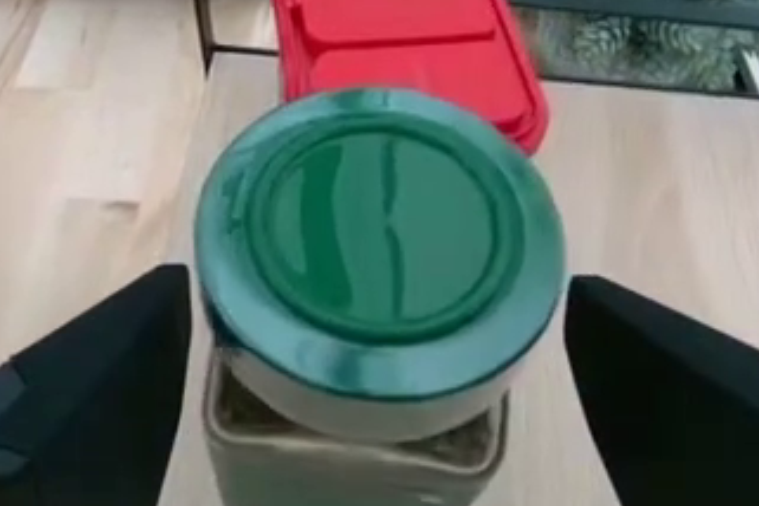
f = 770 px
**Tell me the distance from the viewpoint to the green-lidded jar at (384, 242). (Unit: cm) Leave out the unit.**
9.1

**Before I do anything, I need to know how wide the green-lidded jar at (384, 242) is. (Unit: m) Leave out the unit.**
0.043

